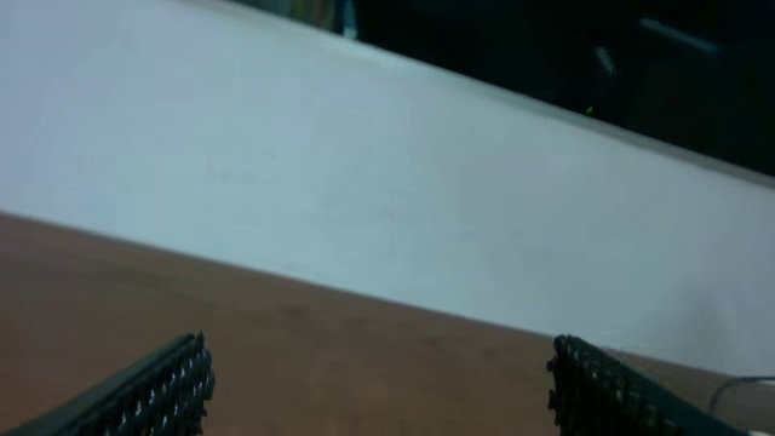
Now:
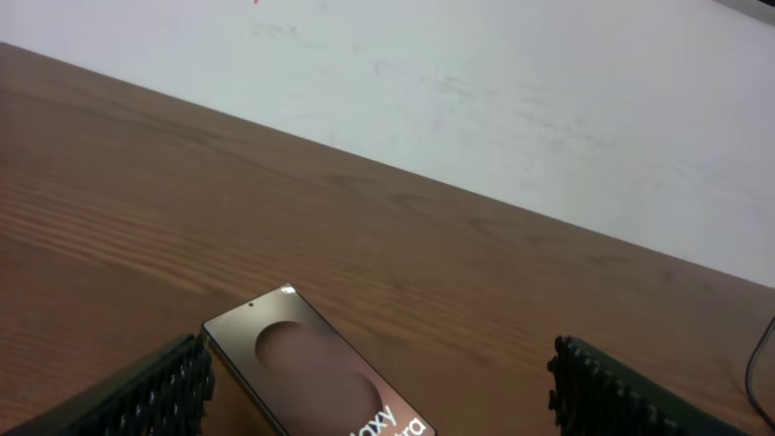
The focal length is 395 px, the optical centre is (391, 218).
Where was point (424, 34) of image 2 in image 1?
[365, 173]
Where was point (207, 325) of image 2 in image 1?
out of view
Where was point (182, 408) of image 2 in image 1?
on the gripper
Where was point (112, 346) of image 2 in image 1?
out of view
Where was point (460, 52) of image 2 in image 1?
[398, 186]
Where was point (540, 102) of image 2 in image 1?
[473, 222]
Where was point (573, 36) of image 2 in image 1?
[492, 168]
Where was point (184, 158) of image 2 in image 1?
[136, 305]
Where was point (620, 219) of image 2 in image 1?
[564, 320]
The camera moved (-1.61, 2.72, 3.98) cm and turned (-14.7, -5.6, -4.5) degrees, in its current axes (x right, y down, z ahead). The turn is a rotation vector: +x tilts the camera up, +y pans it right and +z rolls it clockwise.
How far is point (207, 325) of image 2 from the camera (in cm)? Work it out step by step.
Match in image 1: out of view, so can't triangulate
Estimated depth: about 27.6 cm
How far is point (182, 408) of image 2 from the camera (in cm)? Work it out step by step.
Match in image 1: it moves with the camera, so can't triangulate
Estimated depth: about 8.2 cm
